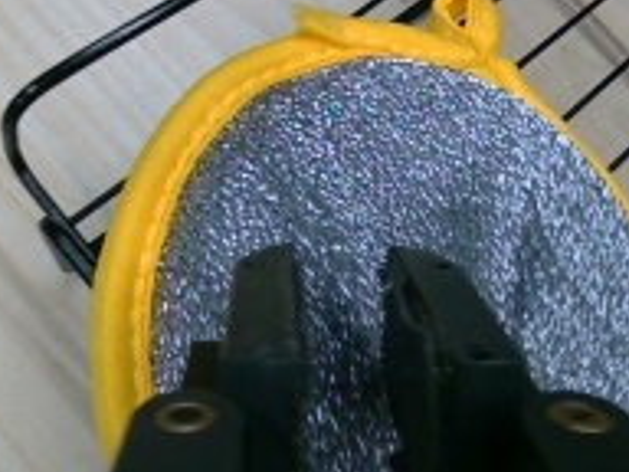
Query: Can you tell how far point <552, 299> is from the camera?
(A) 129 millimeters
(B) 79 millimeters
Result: (A) 129 millimeters
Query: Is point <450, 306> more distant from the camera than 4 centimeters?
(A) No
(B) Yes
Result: (B) Yes
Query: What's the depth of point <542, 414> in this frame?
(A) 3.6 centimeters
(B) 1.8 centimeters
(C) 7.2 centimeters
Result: (C) 7.2 centimeters
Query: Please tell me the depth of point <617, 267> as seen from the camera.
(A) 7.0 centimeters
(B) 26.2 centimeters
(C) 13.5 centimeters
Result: (C) 13.5 centimeters
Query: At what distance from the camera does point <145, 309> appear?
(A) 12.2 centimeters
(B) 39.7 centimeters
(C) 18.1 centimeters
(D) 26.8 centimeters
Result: (A) 12.2 centimeters
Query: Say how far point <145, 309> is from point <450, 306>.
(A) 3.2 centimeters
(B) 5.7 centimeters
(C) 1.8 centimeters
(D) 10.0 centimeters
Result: (B) 5.7 centimeters
